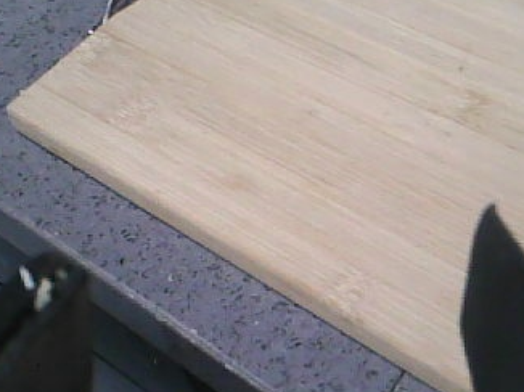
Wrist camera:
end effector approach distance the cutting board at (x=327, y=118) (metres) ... 0.242
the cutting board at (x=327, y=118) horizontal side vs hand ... right
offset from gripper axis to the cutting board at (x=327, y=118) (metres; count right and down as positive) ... (0.028, 0.071)
